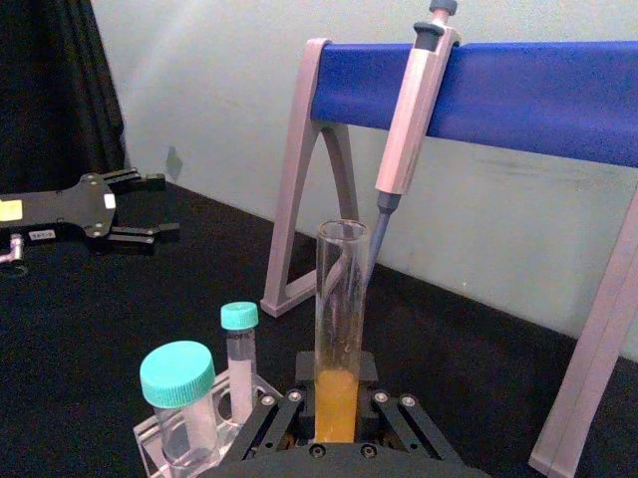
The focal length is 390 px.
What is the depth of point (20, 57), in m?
0.776
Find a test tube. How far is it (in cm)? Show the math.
Location: (240, 316)
Edge pixels: (239, 302), (239, 424)
Size in the image = 424 - 302 = 122 px
True size ≈ 7.5 cm
Depth = focal length * true size / size in the image = 390 * 7.5 / 122 = 24.0 cm
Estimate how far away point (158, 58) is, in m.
0.719
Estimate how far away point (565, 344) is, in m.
0.383
